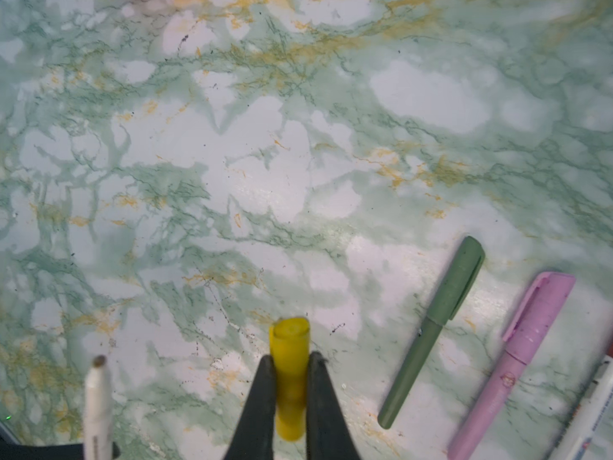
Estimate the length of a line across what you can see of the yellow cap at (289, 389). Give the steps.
Physical size ~ 4.0 cm
Edge pixels: (289, 318), (289, 441)
Size in pixels = 441 - 318 = 123 px
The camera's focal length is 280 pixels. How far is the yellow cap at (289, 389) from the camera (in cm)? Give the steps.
Depth = focal length * physical size / size in pixels = 280 * 4.0 / 123 = 9.1 cm
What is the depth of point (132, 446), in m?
0.27
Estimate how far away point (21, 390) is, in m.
0.32
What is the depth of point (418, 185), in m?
0.21
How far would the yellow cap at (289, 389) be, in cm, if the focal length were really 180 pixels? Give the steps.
Depth = focal length * physical size / size in pixels = 180 * 4.0 / 123 = 5.9 cm
